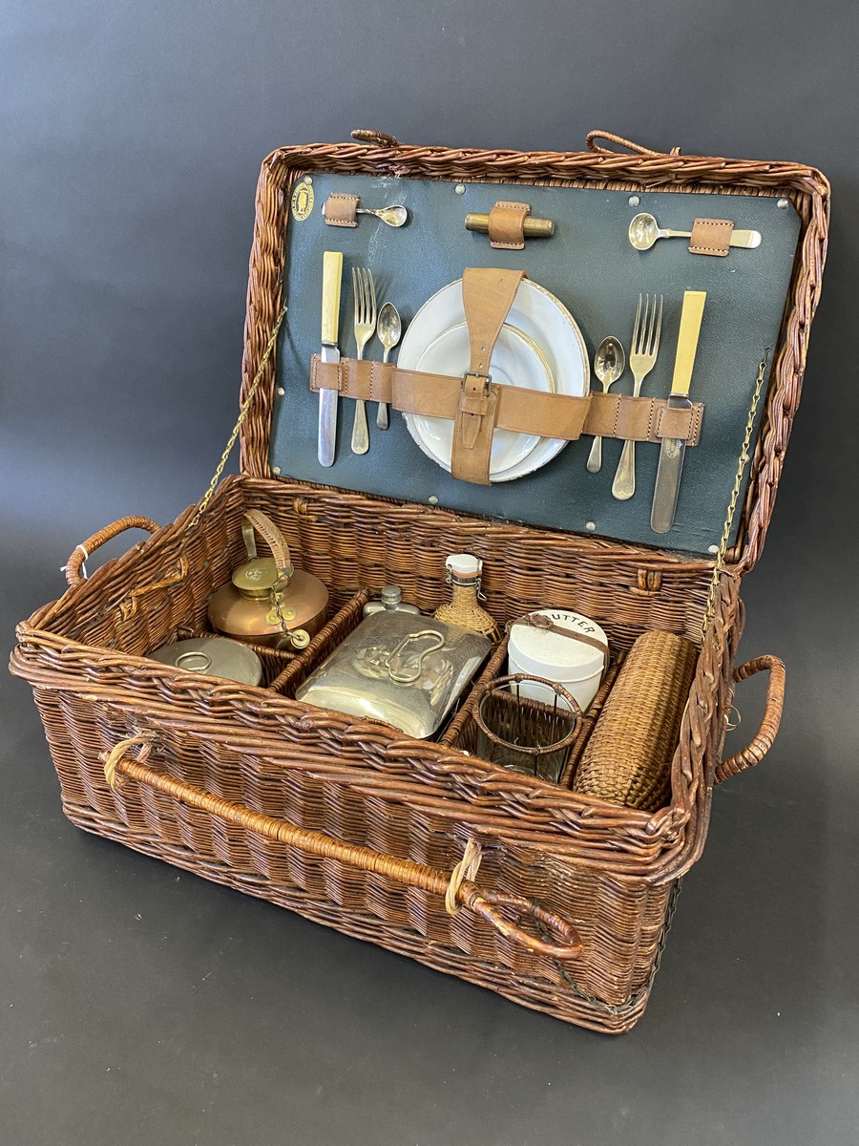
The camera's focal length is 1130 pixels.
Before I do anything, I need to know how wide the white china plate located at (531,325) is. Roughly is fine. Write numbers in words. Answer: Eighteen centimetres.
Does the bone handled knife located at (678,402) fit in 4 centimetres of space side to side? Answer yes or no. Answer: Yes.
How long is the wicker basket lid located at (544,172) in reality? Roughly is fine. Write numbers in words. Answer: Fifty centimetres.
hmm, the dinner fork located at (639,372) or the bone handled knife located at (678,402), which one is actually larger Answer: The bone handled knife.
